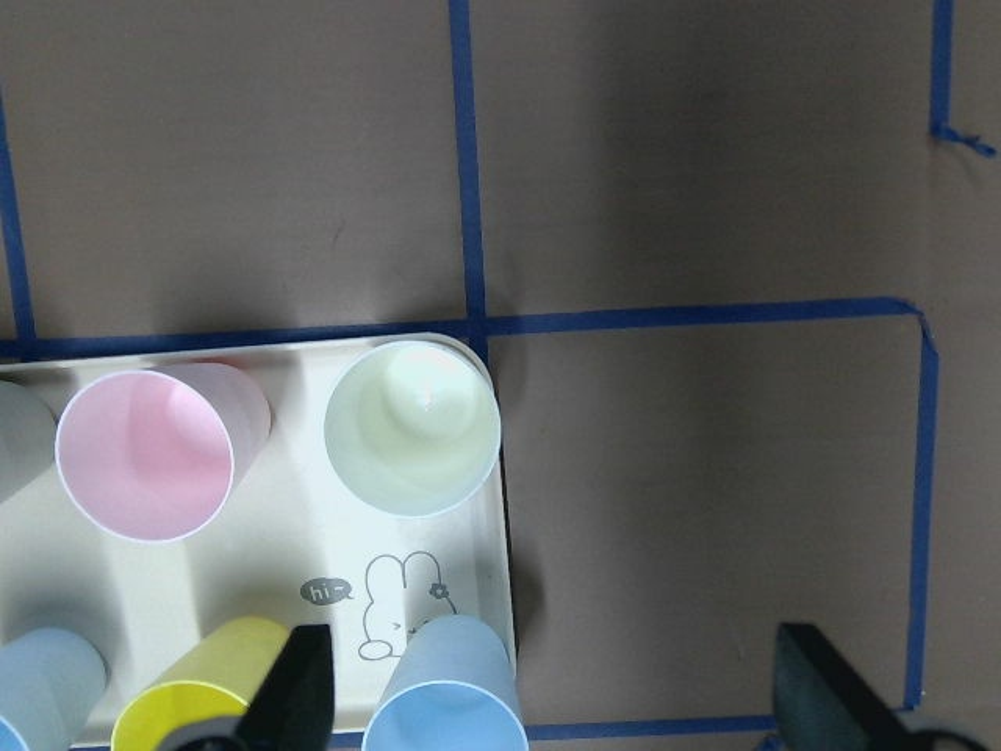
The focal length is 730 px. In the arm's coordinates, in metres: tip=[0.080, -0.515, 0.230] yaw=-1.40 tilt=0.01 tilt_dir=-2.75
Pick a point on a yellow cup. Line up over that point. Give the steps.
Yellow cup: pixel (213, 681)
Spot straight below the gripper: (529, 430)
Offset right in the picture ≈ -0.149 m
Offset up in the picture ≈ -0.099 m
Picture right, in the arm's axes = (cos(yaw), sin(yaw)) = (cos(-1.40), sin(-1.40)) = (0.170, -0.985)
Picture up, in the arm's axes = (-sin(yaw), cos(yaw)) = (0.985, 0.170)
Move = offset right × picture right + offset up × picture up = -0.149 × (0.170, -0.985) + (-0.099) × (0.985, 0.170) = (-0.123, 0.130) m
Target = tip + move = (0.080, -0.515) + (-0.123, 0.130) = (-0.043, -0.385) m
Length of the move = √((-0.123)² + 0.130²) = 0.179 m
Lined up already (within 0.02 m)? 0.179 ≥ 0.02, so no
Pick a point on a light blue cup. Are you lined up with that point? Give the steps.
Light blue cup: pixel (53, 679)
Spot straight below the gripper: (529, 430)
Offset right in the picture ≈ -0.249 m
Offset up in the picture ≈ -0.118 m
Picture right, in the arm's axes = (cos(yaw), sin(yaw)) = (cos(-1.40), sin(-1.40)) = (0.170, -0.985)
Picture up, in the arm's axes = (-sin(yaw), cos(yaw)) = (0.985, 0.170)
Move = offset right × picture right + offset up × picture up = -0.249 × (0.170, -0.985) + (-0.118) × (0.985, 0.170) = (-0.159, 0.225) m
Target = tip + move = (0.080, -0.515) + (-0.159, 0.225) = (-0.079, -0.290) m
Length of the move = √((-0.159)² + 0.225²) = 0.276 m
Lined up (within 0.02 m)? 0.276 ≥ 0.02, so no
